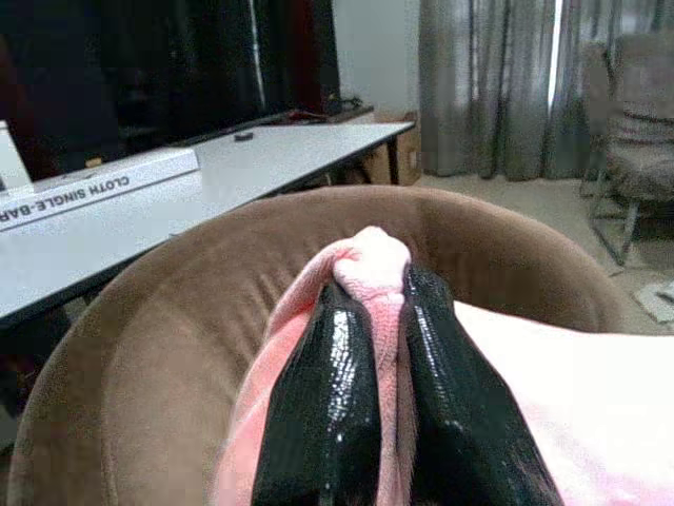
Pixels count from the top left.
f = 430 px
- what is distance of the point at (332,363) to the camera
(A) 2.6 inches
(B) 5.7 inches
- A
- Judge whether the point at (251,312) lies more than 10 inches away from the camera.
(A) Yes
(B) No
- A
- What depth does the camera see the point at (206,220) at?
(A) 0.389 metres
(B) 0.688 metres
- B
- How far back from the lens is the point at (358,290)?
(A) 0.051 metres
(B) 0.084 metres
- B
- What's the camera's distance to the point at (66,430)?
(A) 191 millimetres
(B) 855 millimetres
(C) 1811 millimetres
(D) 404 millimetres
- D
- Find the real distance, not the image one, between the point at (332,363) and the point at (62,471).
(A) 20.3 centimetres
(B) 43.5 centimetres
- B
